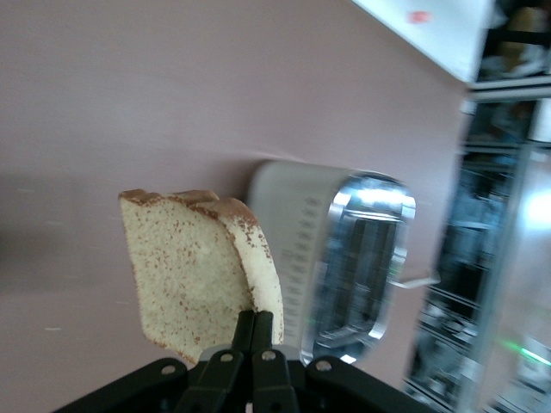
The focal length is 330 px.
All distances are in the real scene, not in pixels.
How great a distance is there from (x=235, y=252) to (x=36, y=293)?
322mm

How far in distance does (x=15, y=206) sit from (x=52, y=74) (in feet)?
0.45

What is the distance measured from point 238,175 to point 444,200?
644mm

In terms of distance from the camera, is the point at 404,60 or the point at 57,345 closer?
the point at 57,345

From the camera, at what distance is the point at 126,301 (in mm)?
414

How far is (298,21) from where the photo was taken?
1.618ft

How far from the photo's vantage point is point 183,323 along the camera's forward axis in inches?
7.06

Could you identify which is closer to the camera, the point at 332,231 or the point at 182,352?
the point at 182,352

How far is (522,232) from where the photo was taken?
1.38m

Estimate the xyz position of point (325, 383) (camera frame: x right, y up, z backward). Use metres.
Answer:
(0.014, -0.054, -0.101)

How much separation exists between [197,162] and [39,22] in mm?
209

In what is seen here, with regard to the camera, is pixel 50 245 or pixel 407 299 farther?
pixel 407 299

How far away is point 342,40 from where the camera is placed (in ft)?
1.82

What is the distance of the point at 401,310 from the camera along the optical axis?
2.785 feet

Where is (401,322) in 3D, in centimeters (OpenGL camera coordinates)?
(32.3, -29.8, -86.1)

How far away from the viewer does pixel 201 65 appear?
418 millimetres

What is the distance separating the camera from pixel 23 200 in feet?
1.09

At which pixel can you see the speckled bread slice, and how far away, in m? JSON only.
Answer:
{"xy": [194, 270], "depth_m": 0.169}
